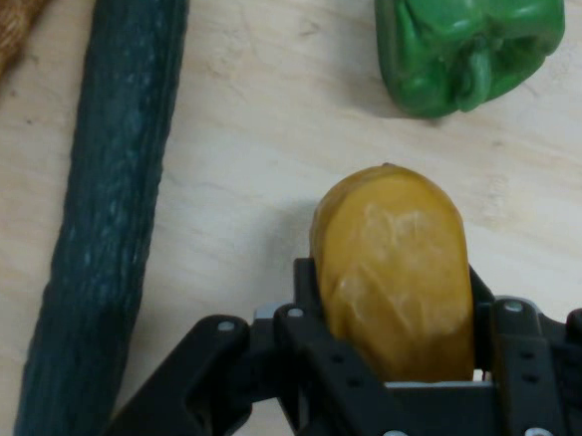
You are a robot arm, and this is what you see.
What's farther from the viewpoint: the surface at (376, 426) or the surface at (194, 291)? the surface at (194, 291)
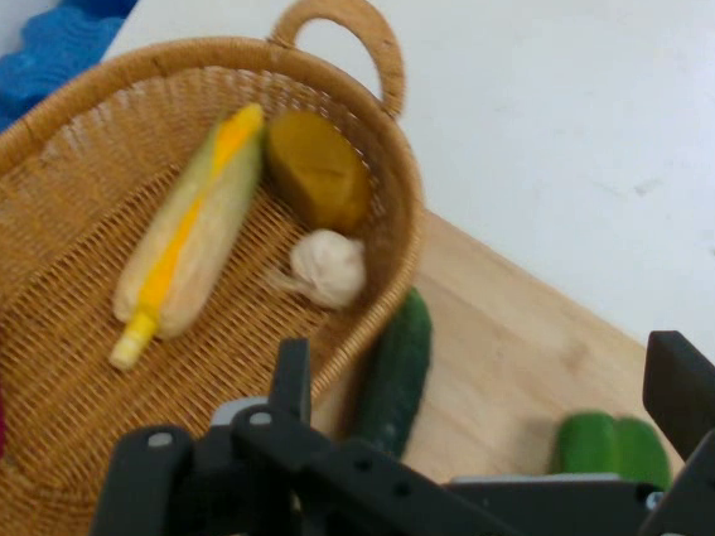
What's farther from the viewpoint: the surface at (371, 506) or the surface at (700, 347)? the surface at (700, 347)
